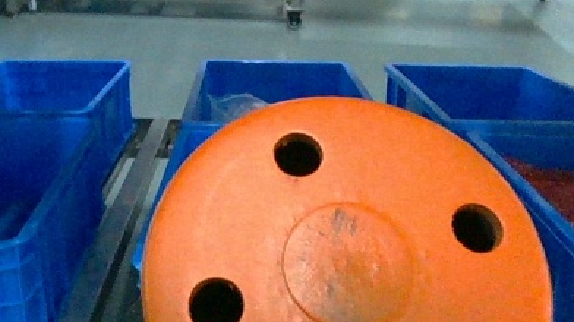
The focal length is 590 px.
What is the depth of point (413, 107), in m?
1.165
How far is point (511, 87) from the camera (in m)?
1.409
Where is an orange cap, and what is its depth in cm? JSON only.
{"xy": [349, 296], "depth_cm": 6.5}
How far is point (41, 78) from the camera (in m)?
1.420
